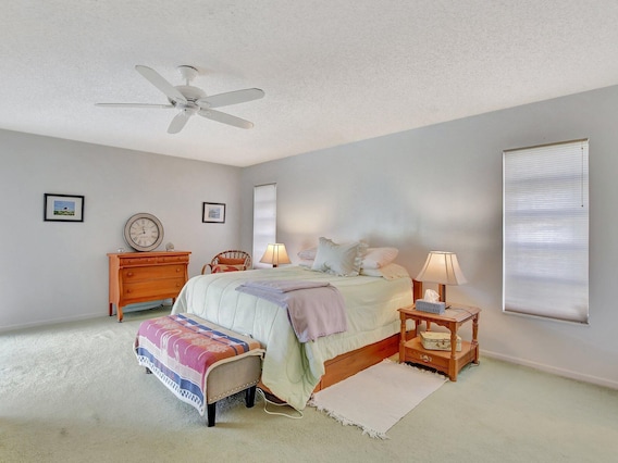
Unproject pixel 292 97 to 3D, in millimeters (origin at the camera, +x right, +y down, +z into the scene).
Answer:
(-157, -1215, 2961)

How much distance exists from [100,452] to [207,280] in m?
1.58

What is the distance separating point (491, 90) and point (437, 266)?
1594mm

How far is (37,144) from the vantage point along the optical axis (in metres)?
4.08

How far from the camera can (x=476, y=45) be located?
2.15m

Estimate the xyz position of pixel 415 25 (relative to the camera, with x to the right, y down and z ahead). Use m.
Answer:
(0.61, -1.20, 1.93)

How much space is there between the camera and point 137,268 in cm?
459

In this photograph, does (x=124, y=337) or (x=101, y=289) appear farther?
(x=101, y=289)

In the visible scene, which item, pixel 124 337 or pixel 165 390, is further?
pixel 124 337

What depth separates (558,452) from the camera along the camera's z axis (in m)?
1.94

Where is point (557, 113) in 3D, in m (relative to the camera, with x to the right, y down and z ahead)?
(2.22, -1.06, 3.04)

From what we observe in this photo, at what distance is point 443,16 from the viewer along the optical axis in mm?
1859

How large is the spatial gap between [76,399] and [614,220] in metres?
4.42

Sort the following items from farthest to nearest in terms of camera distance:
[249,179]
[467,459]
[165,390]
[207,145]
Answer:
[249,179] > [207,145] > [165,390] > [467,459]

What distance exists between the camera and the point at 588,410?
241 centimetres

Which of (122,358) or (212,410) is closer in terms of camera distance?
(212,410)

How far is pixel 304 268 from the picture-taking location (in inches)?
163

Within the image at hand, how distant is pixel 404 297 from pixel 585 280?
1.50 m

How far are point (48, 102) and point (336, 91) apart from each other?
272cm

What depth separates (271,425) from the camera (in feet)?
6.96

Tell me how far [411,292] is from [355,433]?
189 cm

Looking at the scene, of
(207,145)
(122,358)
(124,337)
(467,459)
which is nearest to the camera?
(467,459)

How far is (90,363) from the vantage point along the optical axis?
2.98 meters
